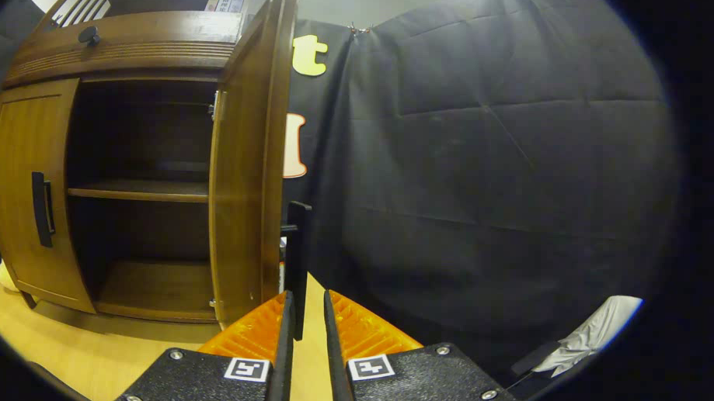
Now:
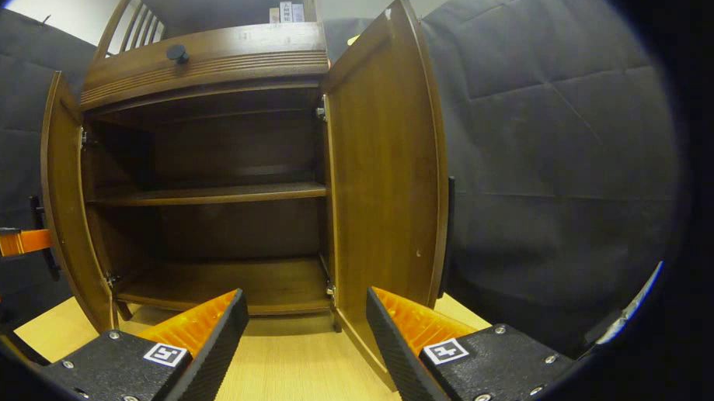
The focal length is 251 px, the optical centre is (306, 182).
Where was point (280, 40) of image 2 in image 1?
[192, 29]
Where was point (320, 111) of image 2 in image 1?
[211, 108]
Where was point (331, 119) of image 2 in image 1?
[217, 116]
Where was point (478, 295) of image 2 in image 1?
[391, 314]
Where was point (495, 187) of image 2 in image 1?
[411, 205]
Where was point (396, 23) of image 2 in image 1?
[272, 8]
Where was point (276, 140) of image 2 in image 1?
[180, 135]
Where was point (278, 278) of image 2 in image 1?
[167, 283]
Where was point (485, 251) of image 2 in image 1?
[395, 269]
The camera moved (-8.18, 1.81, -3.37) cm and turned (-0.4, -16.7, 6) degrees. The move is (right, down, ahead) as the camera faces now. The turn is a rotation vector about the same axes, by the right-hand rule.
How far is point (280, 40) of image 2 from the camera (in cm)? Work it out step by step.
Match in image 1: (192, 29)
Lens distortion: too large to triangulate
Depth ≈ 44.0 cm
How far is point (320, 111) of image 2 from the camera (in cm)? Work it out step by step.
Match in image 1: (211, 108)
Lens distortion: too large to triangulate
Depth ≈ 45.7 cm
